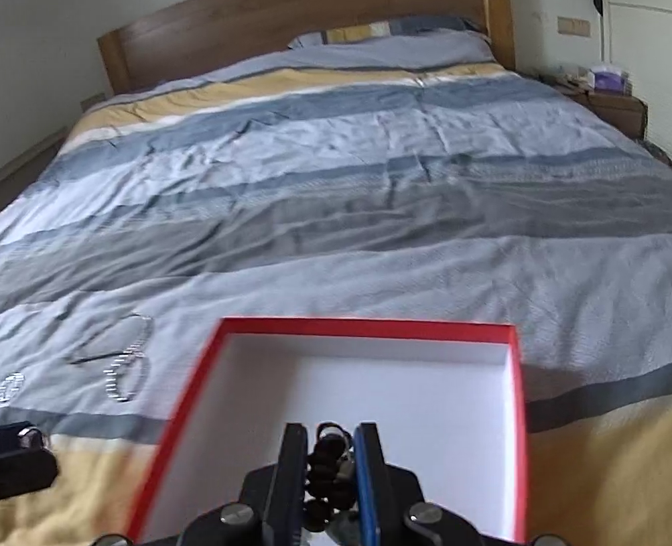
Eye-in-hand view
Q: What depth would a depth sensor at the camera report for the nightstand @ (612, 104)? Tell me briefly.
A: That's 4.1 ft.
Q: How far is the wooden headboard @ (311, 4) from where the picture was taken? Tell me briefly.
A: Its depth is about 4.8 ft.
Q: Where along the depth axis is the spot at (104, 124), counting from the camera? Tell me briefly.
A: I'd estimate 4.3 ft.
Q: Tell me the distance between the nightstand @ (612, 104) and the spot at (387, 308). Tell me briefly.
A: Straight line: 5.2 ft.
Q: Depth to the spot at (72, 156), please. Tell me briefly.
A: 4.0 ft.
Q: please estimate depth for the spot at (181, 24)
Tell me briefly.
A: Somewhere near 5.0 ft.
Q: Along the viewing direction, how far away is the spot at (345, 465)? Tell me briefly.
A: Maybe 0.4 ft.
